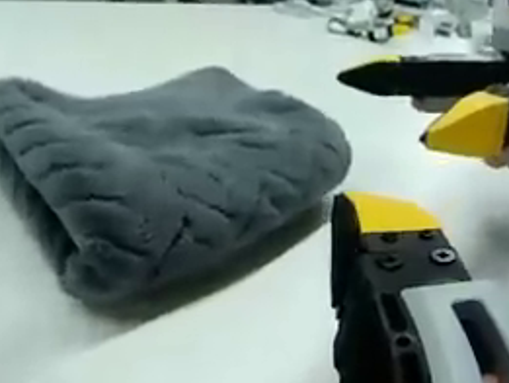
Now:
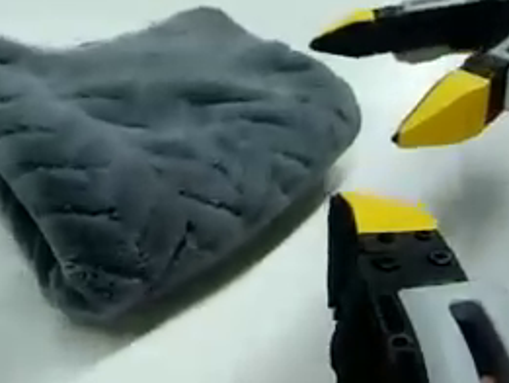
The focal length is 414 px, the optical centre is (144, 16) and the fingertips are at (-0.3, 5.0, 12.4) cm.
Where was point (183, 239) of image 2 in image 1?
[180, 230]
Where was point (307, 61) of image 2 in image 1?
[298, 104]
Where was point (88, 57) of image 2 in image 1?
[108, 102]
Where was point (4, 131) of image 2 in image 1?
[35, 143]
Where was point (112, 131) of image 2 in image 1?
[125, 147]
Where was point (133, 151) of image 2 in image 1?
[143, 159]
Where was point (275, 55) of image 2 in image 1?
[270, 100]
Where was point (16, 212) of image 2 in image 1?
[41, 214]
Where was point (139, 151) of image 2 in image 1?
[148, 159]
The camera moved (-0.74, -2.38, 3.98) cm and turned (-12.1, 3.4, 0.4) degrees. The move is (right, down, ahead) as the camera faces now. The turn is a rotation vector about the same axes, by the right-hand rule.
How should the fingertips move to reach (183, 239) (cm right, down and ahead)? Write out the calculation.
Same point in image 1: (180, 230)
Lens distortion: noticeable, but triangulation still works here
Corrected for the turn = (180, 230) rotated by (12.1, -3.4, -0.4) degrees = (154, 128)
Disparity in y = 128 − 239 = -111 px
Pixels from centre = 128 − 16 = 112 px
Depth = (focal length × move down − pixels from centre × move ahead) ÷ disparity = (414 × (-2.38) − 112 × 3.98) ÷ (-111) = (-985.32 − 445.76) ÷ (-111) = -1431.08 ÷ (-111) = 12.9 cm
Right of the camera ≈ 1.4 cm
Down from the camera ≈ 7.8 cm
Offset = (right, down, depth) − fingertips = (1.4, 7.8, 12.9) − (-0.3, 5.0, 12.4) = (1.7, 2.8, 0.5) cm
Is that point where the fingertips would close? no
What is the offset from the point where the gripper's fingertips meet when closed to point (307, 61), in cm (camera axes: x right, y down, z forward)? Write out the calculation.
Same point in image 1: (298, 104)
Lens distortion: too large to triangulate
Depth ≈ 22.3 cm
Right of the camera ≈ 9.3 cm
Down from the camera ≈ 2.6 cm
Offset = (right, down, depth) − fingertips = (9.3, 2.6, 22.3) − (-0.3, 5.0, 12.4) = (9.6, -2.4, 9.9) cm
Is that point where the fingertips would close? no
